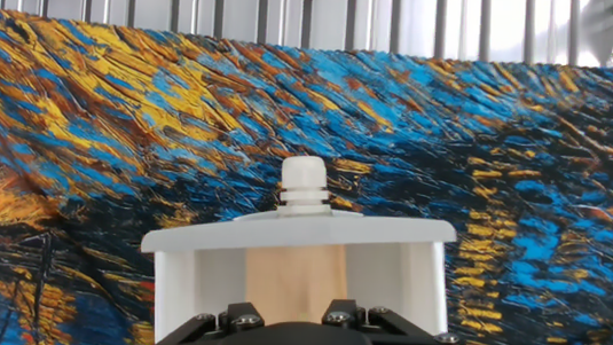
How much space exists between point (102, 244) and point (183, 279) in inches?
7.51

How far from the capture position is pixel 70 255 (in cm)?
46.2

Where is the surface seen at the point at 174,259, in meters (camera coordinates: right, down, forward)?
(-0.074, 0.049, 0.288)

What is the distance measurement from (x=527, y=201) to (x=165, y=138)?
0.333m

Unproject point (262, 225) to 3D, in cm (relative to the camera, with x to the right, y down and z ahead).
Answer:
(-2.3, 2.8, 27.1)

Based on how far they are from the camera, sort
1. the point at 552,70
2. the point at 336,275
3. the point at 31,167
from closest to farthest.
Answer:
the point at 336,275, the point at 31,167, the point at 552,70

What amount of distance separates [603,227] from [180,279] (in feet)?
1.254

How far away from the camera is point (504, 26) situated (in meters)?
0.481

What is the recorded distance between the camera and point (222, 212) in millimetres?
468

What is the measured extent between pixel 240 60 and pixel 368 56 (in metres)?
0.117

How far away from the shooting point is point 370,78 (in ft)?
1.546

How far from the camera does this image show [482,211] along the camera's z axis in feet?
1.548

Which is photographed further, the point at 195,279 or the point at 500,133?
the point at 500,133

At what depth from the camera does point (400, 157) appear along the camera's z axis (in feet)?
1.553

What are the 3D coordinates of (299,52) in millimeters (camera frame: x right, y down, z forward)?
(-6, -110, 476)

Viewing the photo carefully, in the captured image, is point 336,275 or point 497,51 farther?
point 497,51

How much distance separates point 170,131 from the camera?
47.1 centimetres

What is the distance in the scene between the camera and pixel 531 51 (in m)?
0.481

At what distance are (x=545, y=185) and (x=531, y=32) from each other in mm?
140

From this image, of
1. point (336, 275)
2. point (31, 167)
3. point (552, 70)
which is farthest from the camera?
point (552, 70)

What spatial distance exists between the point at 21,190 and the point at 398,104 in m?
0.351

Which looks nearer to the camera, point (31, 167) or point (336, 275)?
point (336, 275)

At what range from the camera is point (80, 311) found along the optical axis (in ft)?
1.507
